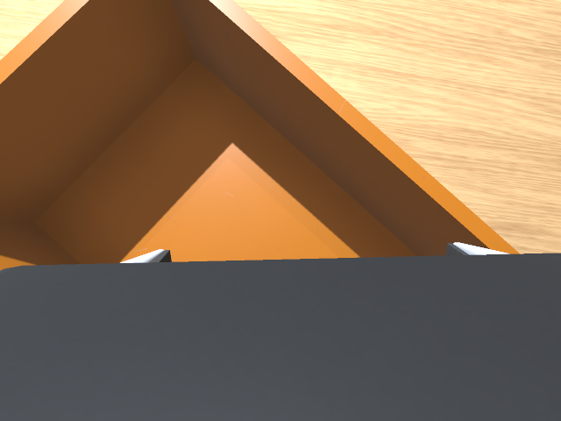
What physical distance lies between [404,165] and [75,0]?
156mm

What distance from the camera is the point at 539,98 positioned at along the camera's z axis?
20.5cm

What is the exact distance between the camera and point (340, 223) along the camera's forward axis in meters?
0.189

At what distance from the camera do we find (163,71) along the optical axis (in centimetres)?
17.6

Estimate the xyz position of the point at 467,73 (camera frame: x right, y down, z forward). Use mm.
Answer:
(143, -105, 204)

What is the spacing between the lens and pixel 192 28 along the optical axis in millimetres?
153

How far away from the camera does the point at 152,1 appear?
136 mm

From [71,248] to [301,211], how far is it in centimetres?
15.8

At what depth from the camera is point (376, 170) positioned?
130mm

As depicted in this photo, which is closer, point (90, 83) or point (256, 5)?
point (90, 83)

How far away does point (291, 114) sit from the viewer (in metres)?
0.150

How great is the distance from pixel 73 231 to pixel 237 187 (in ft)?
0.376

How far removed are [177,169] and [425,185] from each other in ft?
0.504

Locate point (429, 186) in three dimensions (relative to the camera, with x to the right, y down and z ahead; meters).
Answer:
(0.063, -0.010, 0.114)

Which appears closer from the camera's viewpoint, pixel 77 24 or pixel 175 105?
pixel 77 24

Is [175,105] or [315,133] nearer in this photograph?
[315,133]

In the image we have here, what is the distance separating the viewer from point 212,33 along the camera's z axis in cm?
14.0
